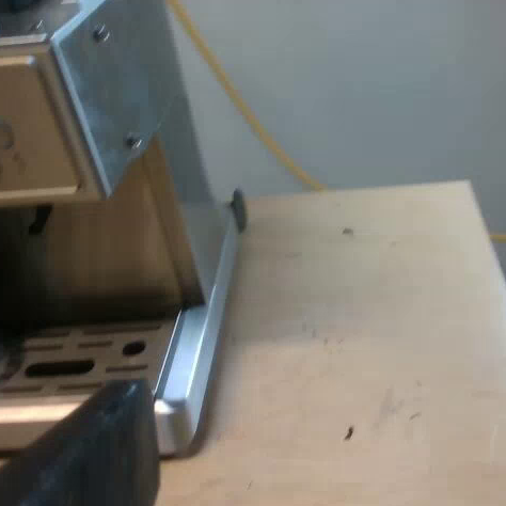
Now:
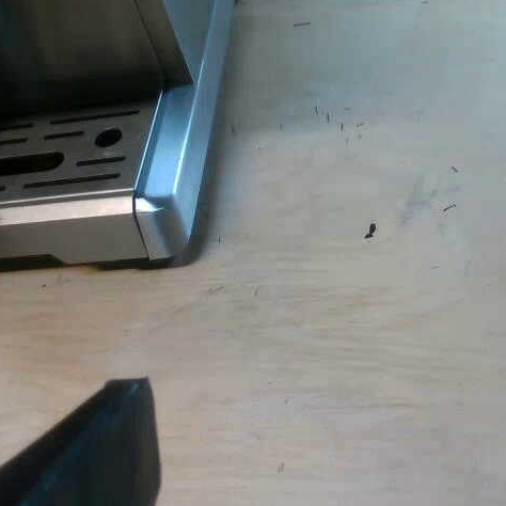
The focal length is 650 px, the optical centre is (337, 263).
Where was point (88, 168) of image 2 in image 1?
[115, 373]
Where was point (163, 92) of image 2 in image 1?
[182, 311]
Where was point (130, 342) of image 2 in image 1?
out of view
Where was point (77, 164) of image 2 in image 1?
[106, 370]
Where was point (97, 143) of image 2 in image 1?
[124, 353]
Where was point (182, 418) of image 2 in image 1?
out of view
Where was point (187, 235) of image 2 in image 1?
[193, 432]
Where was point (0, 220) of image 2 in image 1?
[37, 415]
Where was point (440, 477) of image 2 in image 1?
out of view
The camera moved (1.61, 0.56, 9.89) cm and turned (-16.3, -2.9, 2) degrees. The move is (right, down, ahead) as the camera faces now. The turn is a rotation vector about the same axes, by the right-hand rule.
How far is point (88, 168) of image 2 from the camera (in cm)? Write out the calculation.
Match in image 1: (115, 373)
Lens distortion: small
Corrected for the turn = (115, 373) rotated by (16.3, 2.9, -2) degrees = (154, 193)
Shift in x = 154 - 88 = 66 px
Pixels from centre = 154 - 337 = -183 px
Depth = (focal length · move right - pixels from centre · move ahead) / shift = (650 · 1.61 - (-183) · 9.89) / 66 = (1046.5 - (-1809.87)) / 66 = 2856.37 / 66 = 43.3 cm
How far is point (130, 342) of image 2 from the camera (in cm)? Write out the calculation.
Match in image 1: out of view, so can't triangulate
Estimated depth ≈ 41.1 cm
